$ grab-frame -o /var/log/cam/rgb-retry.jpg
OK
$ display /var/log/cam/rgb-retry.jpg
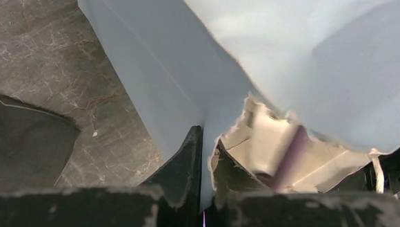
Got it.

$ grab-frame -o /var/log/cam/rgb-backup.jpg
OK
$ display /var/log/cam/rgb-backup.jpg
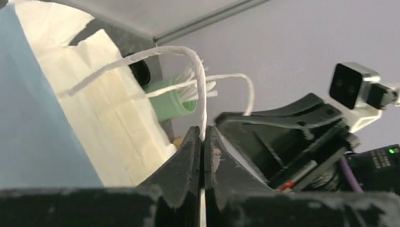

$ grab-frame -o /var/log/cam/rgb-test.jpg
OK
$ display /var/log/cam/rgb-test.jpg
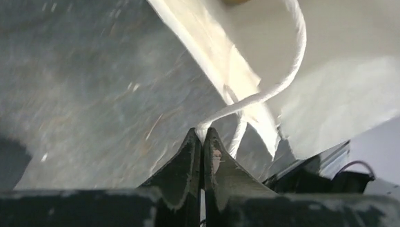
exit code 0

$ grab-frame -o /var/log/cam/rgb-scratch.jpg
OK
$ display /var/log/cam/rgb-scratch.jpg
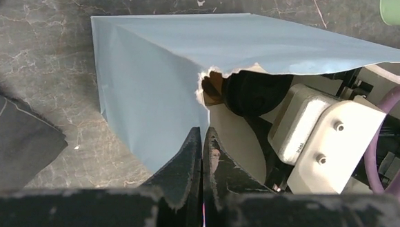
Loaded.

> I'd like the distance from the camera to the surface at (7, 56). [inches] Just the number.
11.2
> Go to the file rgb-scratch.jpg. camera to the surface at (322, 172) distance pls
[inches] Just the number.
6.3
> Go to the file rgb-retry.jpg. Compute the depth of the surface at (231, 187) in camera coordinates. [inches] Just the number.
3.1
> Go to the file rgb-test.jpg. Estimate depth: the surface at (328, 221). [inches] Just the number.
1.2
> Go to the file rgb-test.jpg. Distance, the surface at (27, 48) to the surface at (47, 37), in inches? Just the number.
0.7
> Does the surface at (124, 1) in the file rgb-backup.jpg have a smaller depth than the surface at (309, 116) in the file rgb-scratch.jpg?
No.
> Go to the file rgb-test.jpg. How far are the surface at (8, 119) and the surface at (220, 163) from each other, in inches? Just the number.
8.7
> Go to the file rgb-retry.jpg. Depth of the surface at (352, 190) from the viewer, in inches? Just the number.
17.8
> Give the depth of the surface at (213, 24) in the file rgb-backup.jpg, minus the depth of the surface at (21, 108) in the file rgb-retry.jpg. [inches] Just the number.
28.4
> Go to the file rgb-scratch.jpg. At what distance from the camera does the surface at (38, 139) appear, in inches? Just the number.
11.9
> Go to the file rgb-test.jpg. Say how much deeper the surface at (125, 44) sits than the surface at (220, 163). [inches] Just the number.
8.3
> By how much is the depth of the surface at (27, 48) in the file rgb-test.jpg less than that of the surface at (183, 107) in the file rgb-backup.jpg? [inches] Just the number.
20.1
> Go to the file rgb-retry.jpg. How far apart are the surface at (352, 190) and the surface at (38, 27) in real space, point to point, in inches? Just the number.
18.1
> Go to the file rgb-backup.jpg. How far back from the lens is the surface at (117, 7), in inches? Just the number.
31.5
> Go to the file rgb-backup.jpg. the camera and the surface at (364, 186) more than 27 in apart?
No.
